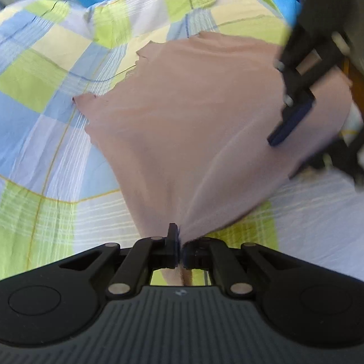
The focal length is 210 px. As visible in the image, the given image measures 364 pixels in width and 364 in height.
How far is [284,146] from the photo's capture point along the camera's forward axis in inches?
6.84

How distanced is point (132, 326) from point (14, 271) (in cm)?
33.5

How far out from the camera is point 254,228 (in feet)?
0.556

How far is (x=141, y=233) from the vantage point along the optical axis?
21.1 cm

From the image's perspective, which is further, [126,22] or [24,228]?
[126,22]

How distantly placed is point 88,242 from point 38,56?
19.88 inches

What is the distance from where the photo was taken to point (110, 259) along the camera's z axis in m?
0.079

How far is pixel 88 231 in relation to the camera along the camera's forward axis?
0.852 ft

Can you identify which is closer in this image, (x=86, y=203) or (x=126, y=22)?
(x=86, y=203)

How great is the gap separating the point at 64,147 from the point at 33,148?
7.0 cm

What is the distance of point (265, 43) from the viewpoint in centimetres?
25.0

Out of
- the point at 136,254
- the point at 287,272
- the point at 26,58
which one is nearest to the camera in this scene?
the point at 287,272

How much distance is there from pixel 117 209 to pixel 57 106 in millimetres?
333

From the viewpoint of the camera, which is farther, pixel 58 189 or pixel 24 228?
pixel 58 189

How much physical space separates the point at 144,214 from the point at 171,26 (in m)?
0.493

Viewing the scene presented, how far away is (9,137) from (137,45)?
40.6 cm

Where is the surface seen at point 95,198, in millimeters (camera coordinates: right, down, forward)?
(-123, 24, 280)

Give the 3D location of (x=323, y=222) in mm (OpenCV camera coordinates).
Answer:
(113, 33, 137)

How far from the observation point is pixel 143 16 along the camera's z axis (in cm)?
47.3

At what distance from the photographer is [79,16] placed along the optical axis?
0.462 m

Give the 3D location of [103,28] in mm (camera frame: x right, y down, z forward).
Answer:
(-260, -502, 513)

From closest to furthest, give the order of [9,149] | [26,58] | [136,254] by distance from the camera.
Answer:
[136,254]
[9,149]
[26,58]

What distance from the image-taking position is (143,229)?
0.209m
